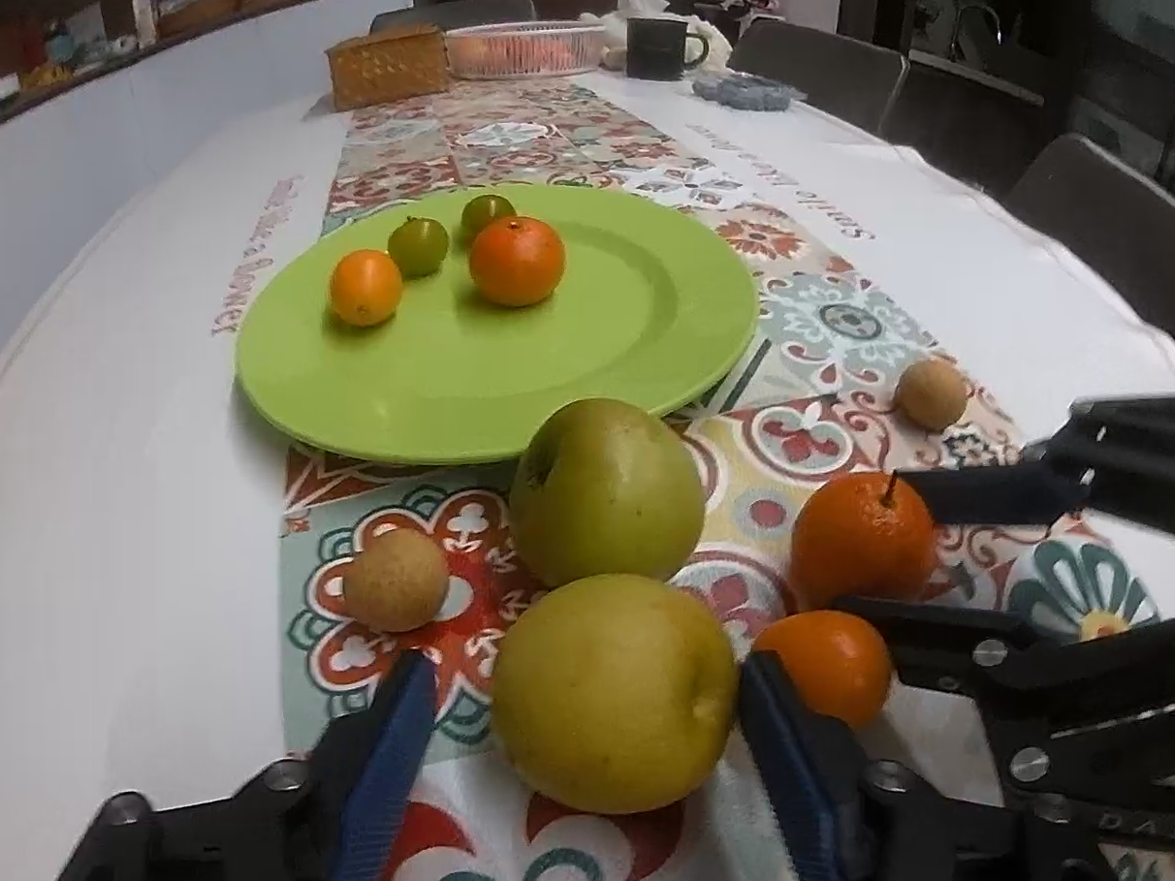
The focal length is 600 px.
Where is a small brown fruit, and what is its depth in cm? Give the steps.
Pixel: (396, 582)
Opposite edges: (358, 556), (439, 610)
Size in the image = √((439 − 358)² + (610 − 556)²) = 97 px
Real size ≈ 2.4 cm
Distance = focal length × real size / size in the image = 600 × 2.4 / 97 = 14.8 cm
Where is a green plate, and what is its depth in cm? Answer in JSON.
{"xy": [650, 315], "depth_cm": 23.7}
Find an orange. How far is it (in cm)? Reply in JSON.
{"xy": [833, 656], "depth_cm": 11.6}
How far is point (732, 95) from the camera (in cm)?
55.3
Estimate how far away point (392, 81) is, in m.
0.606
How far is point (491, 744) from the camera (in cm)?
13.4
